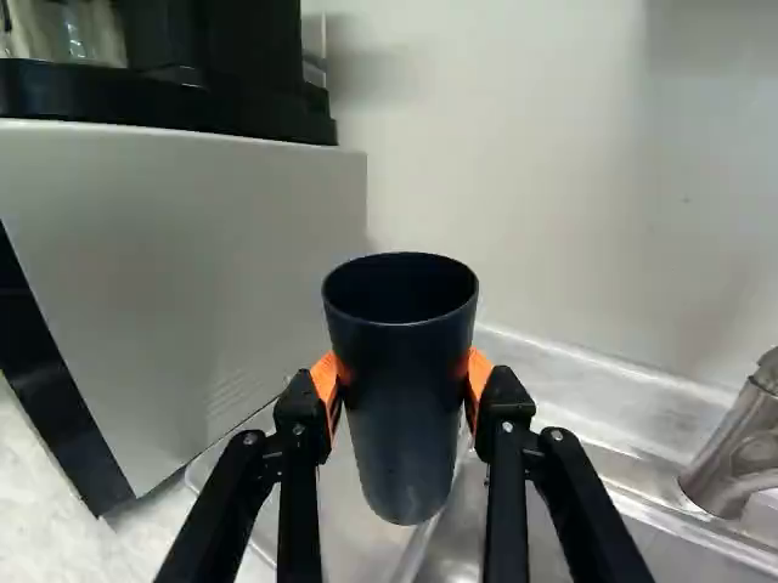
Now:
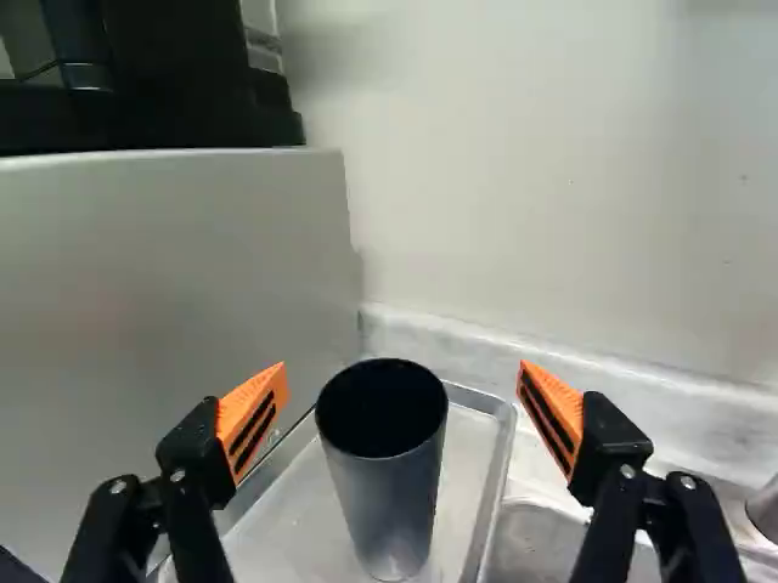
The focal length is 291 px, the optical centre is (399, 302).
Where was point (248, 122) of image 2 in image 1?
[298, 123]
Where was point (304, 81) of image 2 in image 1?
[341, 94]
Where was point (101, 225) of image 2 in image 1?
[198, 184]
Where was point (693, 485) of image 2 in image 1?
on the gripper
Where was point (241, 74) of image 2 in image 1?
[297, 86]
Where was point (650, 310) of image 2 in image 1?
[611, 308]
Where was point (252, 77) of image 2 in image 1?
[305, 88]
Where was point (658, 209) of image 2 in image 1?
[619, 223]
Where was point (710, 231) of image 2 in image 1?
[660, 244]
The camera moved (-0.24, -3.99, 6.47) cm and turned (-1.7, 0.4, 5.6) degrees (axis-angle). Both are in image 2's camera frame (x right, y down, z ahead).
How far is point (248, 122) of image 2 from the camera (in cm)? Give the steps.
Match in image 1: (298, 123)
Lens distortion: small
Without the rotation = (298, 123) rotated by (1.7, -0.4, -5.6) degrees = (276, 122)
Shift in x = 276 - 248 = 28 px
Pixels from centre = 276 - 399 = -123 px
Depth = (focal length * move right - pixels from centre * move ahead) / shift = (291 * (-0.24) - (-123) * 6.47) / 28 = (-69.84 - (-795.81)) / 28 = 725.97 / 28 = 25.9 cm
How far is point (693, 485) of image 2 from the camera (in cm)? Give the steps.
Match in image 1: it moves with the camera, so can't triangulate
Depth by eye ~ 9.6 cm
